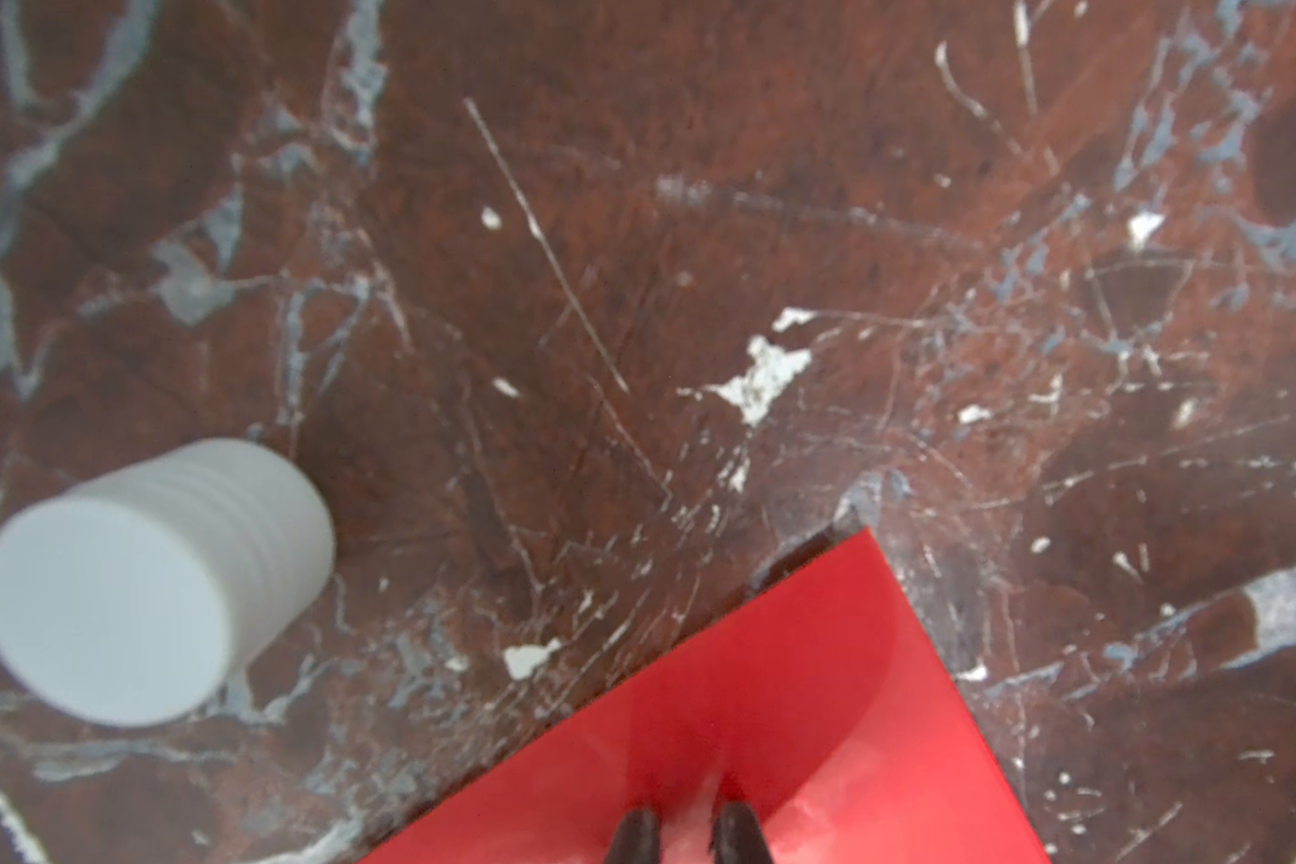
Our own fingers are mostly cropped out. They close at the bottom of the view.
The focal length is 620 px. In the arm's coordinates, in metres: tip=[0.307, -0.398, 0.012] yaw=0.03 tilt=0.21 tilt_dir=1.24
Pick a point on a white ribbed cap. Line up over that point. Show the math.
White ribbed cap: at (151, 579)
Going straight down, the gripper lands at: (687, 832)
Offset right in the image: about -0.054 m
Offset up in the image: about 0.050 m
Image right, in the arm's axes = (cos(yaw), sin(yaw)) = (cos(0.03), sin(0.03)) = (1.000, 0.030)
Image up, in the arm's axes = (-sin(yaw), cos(yaw)) = (-0.030, 1.000)
Move = offset right * image right + offset up * image up = -0.054 * (1.000, 0.030) + 0.050 * (-0.030, 1.000) = (-0.056, 0.048) m
Goal = tip + move = (0.307, -0.398) + (-0.056, 0.048) = (0.251, -0.350) m
Length of the move = sqrt((-0.056)^2 + 0.048^2) = 0.074 m
Lined up before the move (within 0.02 m)? 0.074 >= 0.02, so no
